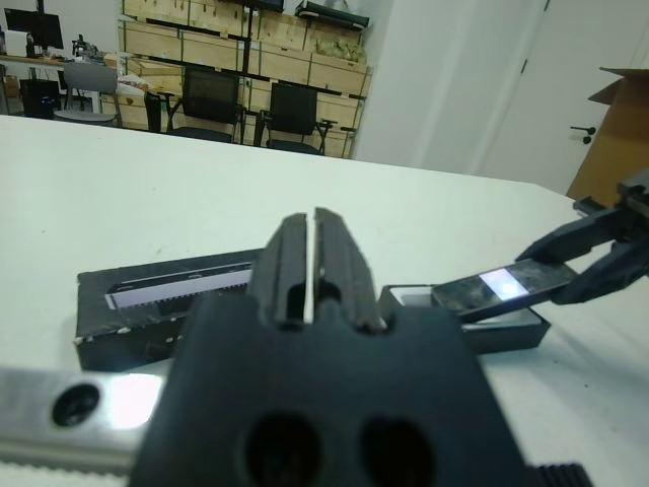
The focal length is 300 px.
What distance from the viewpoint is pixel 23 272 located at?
0.19m

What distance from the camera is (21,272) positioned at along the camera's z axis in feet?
0.63

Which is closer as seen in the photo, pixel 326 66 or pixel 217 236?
pixel 217 236

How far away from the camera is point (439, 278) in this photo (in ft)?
0.94

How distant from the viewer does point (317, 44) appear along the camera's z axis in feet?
8.42

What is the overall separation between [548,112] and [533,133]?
16.1 centimetres

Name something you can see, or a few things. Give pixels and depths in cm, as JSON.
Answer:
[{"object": "lid", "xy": [152, 294], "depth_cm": 15.6}]

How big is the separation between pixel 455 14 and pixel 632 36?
3.901 ft

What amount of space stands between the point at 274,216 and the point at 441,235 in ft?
0.70

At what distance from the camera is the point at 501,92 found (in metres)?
2.55

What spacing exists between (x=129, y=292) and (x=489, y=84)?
3195mm

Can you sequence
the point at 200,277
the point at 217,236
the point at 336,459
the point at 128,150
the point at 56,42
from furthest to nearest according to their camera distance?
the point at 56,42 > the point at 128,150 > the point at 217,236 > the point at 200,277 > the point at 336,459

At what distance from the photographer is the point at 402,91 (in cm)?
255.8

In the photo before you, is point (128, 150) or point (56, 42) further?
point (56, 42)

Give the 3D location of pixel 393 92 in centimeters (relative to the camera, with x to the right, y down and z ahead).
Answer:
(72.2, -130.9, 256.0)

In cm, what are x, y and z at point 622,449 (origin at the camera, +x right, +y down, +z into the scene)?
(17.1, 11.2, 15.2)

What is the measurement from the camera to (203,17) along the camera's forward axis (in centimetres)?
230.0

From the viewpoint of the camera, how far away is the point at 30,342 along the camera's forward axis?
0.15 m
